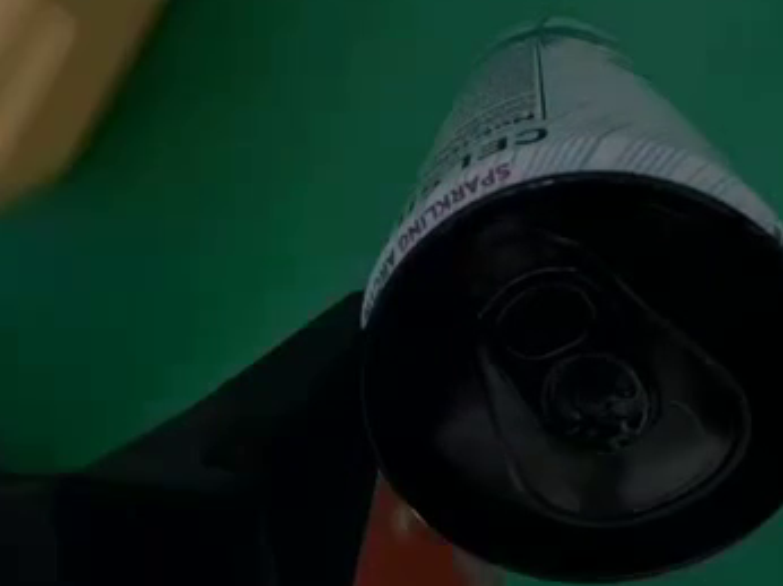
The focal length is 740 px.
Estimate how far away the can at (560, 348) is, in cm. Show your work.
Physical size ≈ 5.3 cm
Opposite edges: (404, 499), (739, 178)
Size in pixels = √((739 - 404)² + (499 - 178)²) = 464 px
Depth = focal length · physical size / size in pixels = 740 · 5.3 / 464 = 8.5 cm
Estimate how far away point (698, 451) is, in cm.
8.4
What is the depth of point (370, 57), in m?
0.319
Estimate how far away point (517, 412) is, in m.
0.085
